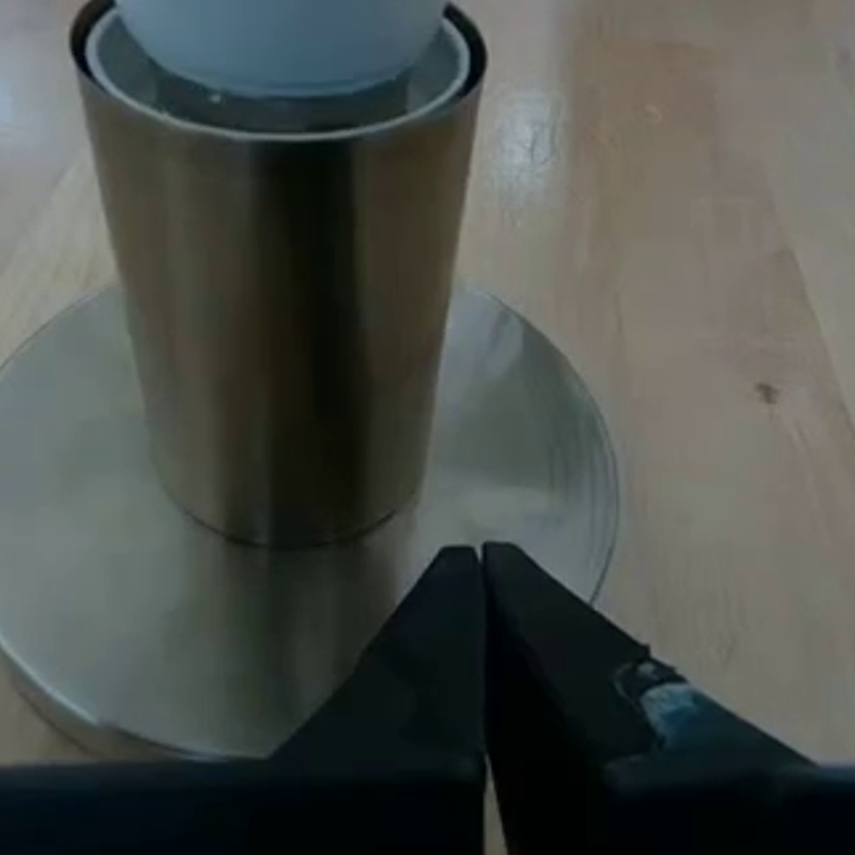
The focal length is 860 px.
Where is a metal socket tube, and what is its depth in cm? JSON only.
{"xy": [280, 203], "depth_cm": 8.5}
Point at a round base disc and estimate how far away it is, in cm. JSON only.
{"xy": [179, 638], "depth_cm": 11.5}
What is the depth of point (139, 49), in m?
0.086
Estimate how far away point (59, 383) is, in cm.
14.1
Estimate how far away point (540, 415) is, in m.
0.152
